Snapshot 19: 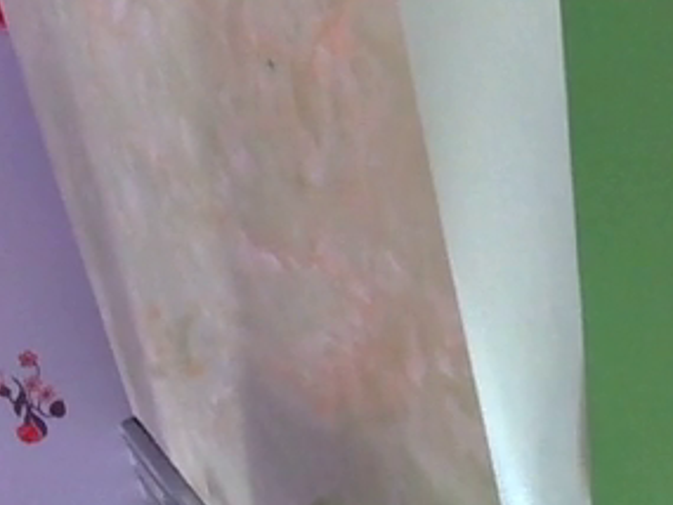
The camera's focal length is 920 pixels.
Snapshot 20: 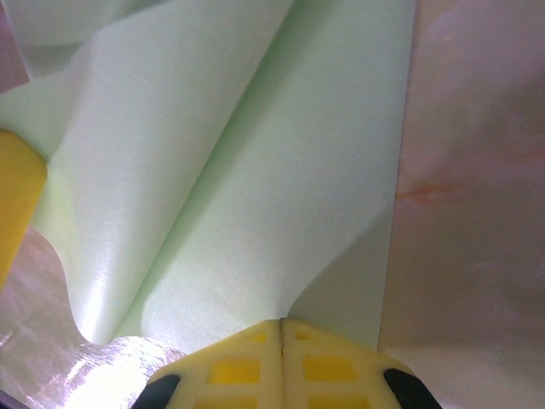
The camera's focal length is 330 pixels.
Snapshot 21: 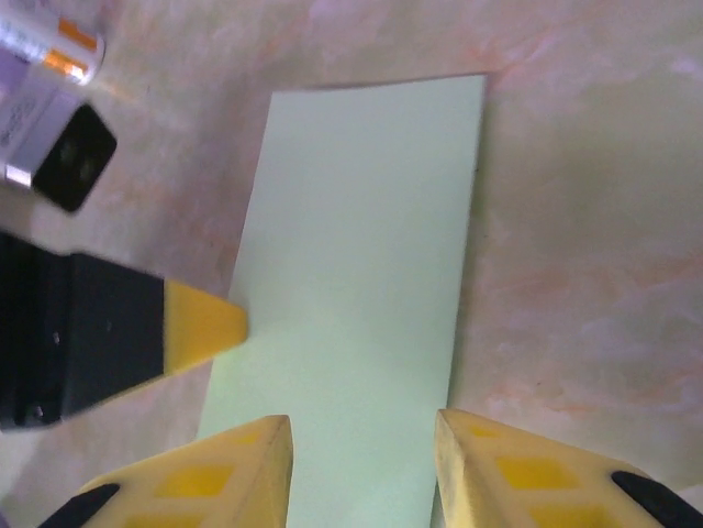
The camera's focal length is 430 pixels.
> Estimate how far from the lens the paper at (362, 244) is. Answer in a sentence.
From the viewpoint of this photo, the paper at (362, 244) is 19.7 cm away.
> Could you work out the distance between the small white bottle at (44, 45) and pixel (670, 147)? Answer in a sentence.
As the crow flies, the small white bottle at (44, 45) to pixel (670, 147) is 46.1 cm.
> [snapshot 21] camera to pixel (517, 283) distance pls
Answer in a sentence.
Pixel (517, 283) lies at roughly 15.6 cm from the camera.
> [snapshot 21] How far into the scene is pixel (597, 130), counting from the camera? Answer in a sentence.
As far as I can tell, pixel (597, 130) is 15.0 cm from the camera.
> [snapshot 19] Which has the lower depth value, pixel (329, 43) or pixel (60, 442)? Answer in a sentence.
Looking at pixel (329, 43) and pixel (60, 442), what sits nearer the lens is pixel (329, 43).
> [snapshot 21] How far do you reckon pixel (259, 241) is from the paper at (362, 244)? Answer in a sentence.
Pixel (259, 241) and the paper at (362, 244) are 6.8 cm apart.
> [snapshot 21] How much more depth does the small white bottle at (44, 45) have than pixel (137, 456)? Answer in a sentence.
From the viewpoint, the small white bottle at (44, 45) is farther than pixel (137, 456) by approximately 10.3 cm.
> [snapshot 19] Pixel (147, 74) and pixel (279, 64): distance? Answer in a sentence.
The distance separating pixel (147, 74) and pixel (279, 64) is roughly 12.9 cm.
